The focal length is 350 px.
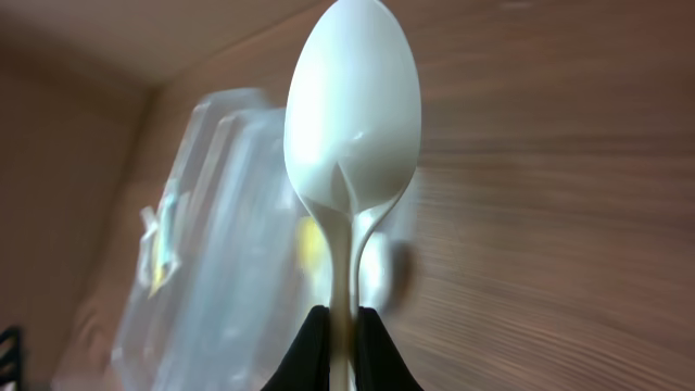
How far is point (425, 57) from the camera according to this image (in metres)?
0.326

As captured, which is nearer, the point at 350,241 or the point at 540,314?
the point at 350,241

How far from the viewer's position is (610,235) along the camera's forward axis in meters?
0.199

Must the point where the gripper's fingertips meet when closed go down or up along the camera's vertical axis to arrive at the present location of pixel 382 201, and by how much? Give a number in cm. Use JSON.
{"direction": "up", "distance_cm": 3.3}

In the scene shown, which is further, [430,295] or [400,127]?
[430,295]

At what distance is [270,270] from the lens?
39.3 cm

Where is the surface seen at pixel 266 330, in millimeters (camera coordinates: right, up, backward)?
(-82, -144, -371)

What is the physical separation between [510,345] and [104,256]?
0.890 m

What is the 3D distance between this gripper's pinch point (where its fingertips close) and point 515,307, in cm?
17.1

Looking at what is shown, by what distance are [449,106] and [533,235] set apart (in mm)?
125

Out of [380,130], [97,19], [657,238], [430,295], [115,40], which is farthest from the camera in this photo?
[115,40]

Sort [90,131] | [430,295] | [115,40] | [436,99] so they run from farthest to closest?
[90,131]
[115,40]
[436,99]
[430,295]

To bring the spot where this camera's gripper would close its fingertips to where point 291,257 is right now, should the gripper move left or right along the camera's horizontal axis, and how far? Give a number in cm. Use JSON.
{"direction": "left", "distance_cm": 5.6}

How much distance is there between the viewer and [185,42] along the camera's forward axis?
685 millimetres

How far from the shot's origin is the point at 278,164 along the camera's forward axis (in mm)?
436

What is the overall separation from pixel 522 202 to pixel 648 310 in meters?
0.086

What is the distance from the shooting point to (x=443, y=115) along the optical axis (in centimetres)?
29.6

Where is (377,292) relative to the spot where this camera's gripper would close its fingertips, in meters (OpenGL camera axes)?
(0.028, -0.047, -0.197)

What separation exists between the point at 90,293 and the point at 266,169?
0.665 metres

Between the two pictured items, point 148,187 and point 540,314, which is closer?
point 540,314

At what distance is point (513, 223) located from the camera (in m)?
0.236

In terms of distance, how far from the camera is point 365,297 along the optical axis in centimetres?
29.9

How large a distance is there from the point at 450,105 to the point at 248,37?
448 mm

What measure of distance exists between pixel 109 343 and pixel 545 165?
77.4 cm

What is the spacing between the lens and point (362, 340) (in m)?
0.074

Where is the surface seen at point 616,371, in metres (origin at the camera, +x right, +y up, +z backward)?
(0.142, -0.093, -0.182)

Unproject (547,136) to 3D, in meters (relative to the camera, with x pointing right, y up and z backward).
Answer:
(0.137, 0.039, -0.235)
